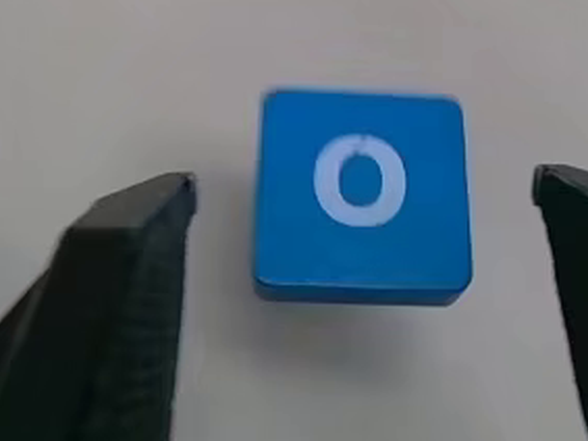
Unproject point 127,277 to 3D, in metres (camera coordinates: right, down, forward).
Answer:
(-0.014, 0.005, 0.073)

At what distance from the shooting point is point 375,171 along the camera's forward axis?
0.12 m

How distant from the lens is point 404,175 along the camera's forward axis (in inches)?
4.81

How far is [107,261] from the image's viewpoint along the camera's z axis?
0.07 metres

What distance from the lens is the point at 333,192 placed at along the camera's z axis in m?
0.12

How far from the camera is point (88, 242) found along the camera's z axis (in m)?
0.08

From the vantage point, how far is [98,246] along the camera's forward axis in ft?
0.25

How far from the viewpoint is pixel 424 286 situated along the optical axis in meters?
0.12

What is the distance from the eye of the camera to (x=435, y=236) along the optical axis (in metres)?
0.12

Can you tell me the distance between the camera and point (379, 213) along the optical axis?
120 millimetres
